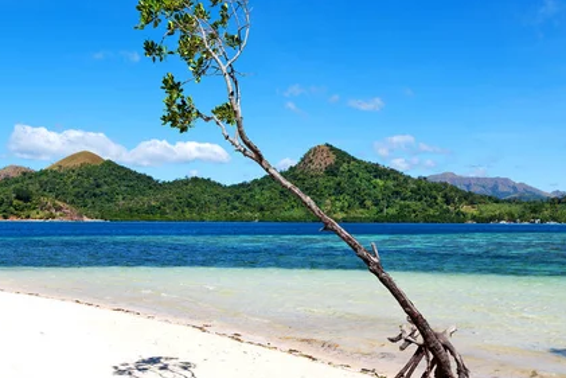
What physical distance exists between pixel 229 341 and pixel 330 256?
37.6 metres

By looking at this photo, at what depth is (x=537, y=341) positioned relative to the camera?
14039 millimetres

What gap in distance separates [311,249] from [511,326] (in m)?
43.4

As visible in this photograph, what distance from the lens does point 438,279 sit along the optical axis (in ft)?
99.7

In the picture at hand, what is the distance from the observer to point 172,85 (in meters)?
6.50

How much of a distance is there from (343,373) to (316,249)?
49.9 metres

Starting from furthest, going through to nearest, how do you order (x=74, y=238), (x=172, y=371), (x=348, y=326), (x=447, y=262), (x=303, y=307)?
(x=74, y=238)
(x=447, y=262)
(x=303, y=307)
(x=348, y=326)
(x=172, y=371)

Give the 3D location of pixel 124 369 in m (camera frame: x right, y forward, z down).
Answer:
(-2.57, 8.86, 2.92)

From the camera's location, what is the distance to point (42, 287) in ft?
76.6

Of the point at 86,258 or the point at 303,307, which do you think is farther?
the point at 86,258

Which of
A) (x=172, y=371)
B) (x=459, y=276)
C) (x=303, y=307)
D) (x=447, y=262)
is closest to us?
(x=172, y=371)

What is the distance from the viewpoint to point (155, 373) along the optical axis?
28.8 feet

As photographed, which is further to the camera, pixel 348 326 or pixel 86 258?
pixel 86 258

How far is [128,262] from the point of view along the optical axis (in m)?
38.5

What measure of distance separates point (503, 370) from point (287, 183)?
23.9ft

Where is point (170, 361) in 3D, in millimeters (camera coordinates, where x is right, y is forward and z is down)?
(-2018, 9766, 3076)

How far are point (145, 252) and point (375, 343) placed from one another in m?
40.7

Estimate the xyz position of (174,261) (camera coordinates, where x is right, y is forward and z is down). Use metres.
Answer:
(-8.11, 40.72, 5.41)

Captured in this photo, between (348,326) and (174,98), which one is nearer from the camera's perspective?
(174,98)

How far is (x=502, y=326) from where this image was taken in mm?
16117

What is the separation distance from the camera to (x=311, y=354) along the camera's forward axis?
1197cm

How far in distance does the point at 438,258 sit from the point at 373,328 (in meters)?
32.9

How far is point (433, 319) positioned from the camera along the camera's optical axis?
57.4ft
